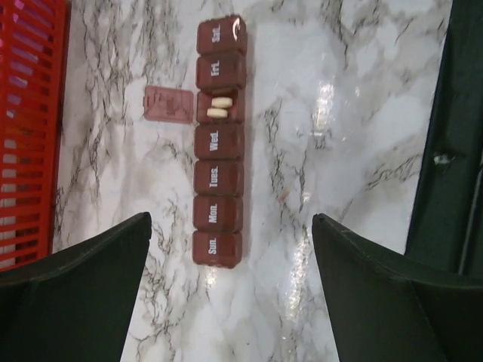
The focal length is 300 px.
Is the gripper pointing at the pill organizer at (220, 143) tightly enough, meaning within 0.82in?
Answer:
nope
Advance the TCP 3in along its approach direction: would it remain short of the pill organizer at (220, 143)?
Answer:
yep
